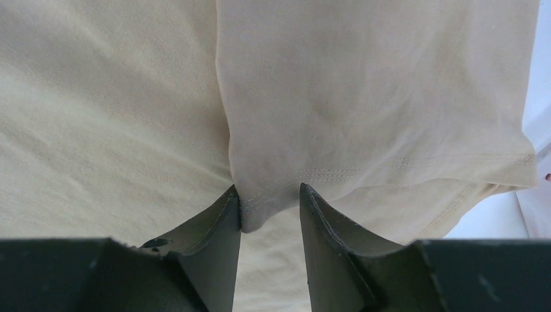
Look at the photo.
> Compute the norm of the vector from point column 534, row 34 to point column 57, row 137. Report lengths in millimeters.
251 millimeters
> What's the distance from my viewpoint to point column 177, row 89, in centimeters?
11.9 centimeters
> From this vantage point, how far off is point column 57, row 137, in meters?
0.114 meters
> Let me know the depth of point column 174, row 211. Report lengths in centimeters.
14.9 centimeters
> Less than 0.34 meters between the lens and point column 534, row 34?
yes
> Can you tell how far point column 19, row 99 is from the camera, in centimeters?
10.4 centimeters
